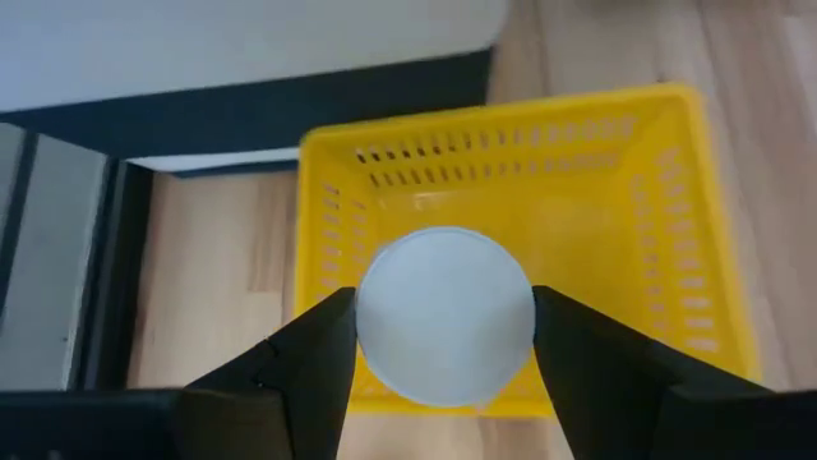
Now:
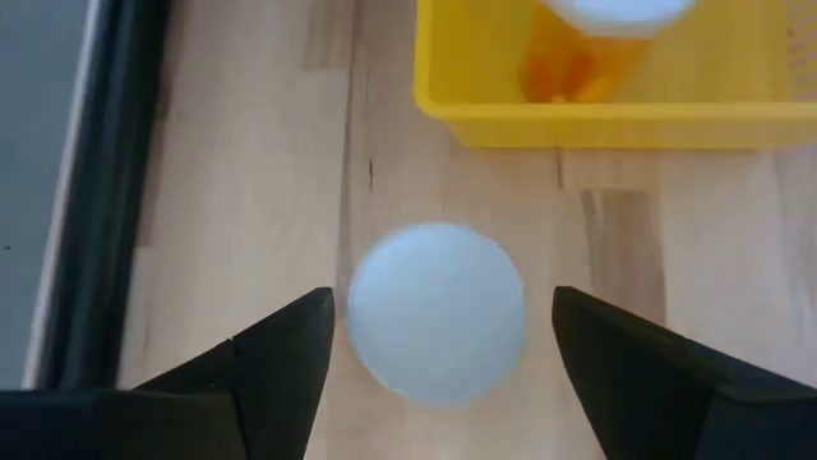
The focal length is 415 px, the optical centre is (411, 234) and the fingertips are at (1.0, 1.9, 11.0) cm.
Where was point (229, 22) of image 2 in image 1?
[189, 249]
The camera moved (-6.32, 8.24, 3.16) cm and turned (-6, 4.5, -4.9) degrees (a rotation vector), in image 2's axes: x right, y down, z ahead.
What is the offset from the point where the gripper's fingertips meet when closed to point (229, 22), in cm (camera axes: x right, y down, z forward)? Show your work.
Match in image 1: (189, 249)
Lens distortion: small
Without the rotation = (189, 249) rotated by (6, -4.5, 4.9) degrees = (146, 184)
Disparity in y = 184 - 22 = 162 px
Pixels from centre = 184 - 234 = -50 px
Depth = (focal length * move down - pixels from centre * move ahead) / disparity = (415 * 8.24 - (-50) * 3.16) / 162 = (3419.6 - (-158)) / 162 = 3577.6 / 162 = 22.1 cm
Right of the camera ~ -9.9 cm
Down from the camera ~ -11.4 cm
Offset = (right, down, depth) - fingertips = (-9.9, -11.4, 22.1) - (1.0, 1.9, 11.0) = (-10.9, -13.3, 11.1) cm
If I closed now, would that point be between the fingertips? no
